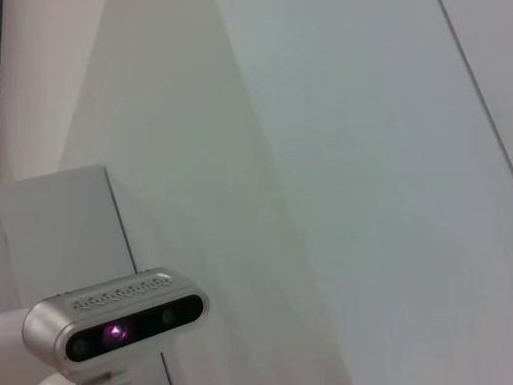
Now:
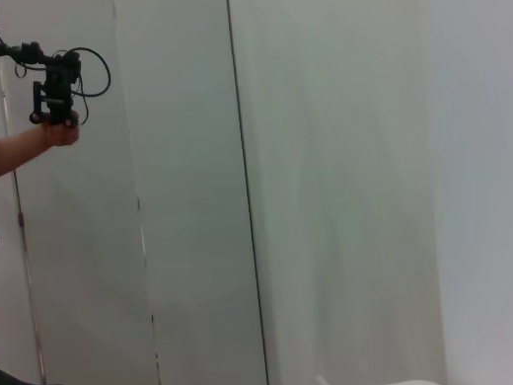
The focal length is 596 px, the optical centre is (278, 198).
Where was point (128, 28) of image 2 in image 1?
[25, 254]
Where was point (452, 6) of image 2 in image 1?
[302, 173]
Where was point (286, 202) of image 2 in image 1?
[211, 383]
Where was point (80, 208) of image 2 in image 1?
out of view
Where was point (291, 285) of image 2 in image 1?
out of view
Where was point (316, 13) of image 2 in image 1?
[199, 202]
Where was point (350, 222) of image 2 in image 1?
[275, 383]
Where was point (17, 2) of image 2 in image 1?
out of view
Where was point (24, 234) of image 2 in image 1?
out of view
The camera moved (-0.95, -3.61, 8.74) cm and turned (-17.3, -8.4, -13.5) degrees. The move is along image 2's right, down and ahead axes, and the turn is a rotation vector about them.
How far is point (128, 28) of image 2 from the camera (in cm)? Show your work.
Same point in image 1: (25, 254)
Lens distortion: small
Without the rotation = (25, 254) rotated by (17.3, 8.4, 13.5) degrees = (132, 25)
Disparity in x = 132 - 128 = 4 px, too small to triangulate
Depth by eye ≈ 158.4 cm
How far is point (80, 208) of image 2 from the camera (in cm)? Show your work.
Same point in image 1: out of view, so can't triangulate
Depth by eye ≈ 166.1 cm
